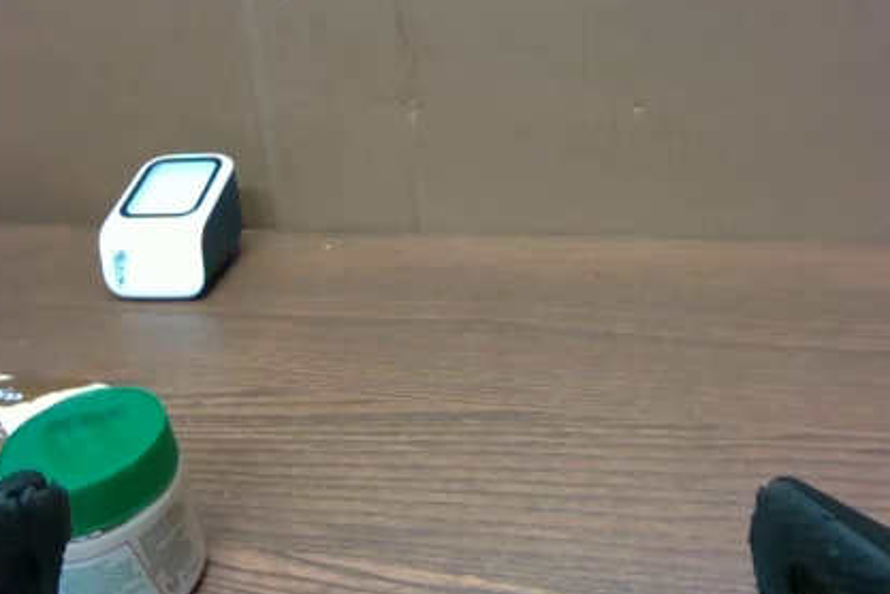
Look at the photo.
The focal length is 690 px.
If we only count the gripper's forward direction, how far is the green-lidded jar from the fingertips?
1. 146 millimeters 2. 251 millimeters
1
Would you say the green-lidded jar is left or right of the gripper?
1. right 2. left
2
